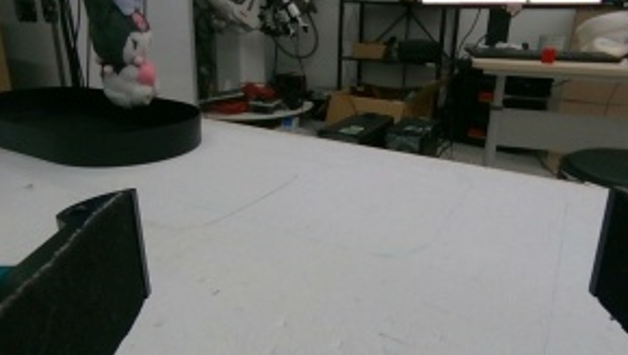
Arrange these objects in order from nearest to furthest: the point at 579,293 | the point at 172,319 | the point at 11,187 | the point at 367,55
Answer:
the point at 172,319, the point at 579,293, the point at 11,187, the point at 367,55

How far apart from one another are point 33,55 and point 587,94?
2670 millimetres

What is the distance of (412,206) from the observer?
34.1 cm

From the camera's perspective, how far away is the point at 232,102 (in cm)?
268.0

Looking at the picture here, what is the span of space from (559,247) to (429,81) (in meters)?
3.001

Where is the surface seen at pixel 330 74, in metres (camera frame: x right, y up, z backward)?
(0.118, 0.741, -3.412)

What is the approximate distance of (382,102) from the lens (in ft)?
8.505

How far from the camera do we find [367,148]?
0.481 metres

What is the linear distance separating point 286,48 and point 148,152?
10.389 feet

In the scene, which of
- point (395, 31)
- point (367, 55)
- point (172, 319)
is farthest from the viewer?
point (395, 31)

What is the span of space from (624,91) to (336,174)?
248.5cm

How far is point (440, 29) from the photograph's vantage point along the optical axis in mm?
3067

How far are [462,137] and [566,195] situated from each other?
2595 millimetres

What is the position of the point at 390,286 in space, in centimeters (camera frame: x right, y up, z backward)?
(4.0, -5.6, -24.1)

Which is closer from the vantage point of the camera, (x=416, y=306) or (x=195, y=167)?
(x=416, y=306)

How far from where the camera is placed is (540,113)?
1.711 meters

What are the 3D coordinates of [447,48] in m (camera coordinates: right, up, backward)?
(0.908, 0.878, -3.216)

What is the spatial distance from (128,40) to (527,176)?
0.403 metres

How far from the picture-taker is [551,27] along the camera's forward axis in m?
2.742

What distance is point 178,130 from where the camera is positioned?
43.8 cm

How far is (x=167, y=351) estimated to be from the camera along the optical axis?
19.3cm

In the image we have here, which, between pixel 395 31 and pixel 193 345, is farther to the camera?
pixel 395 31

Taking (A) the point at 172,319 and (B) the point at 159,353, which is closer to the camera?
(B) the point at 159,353
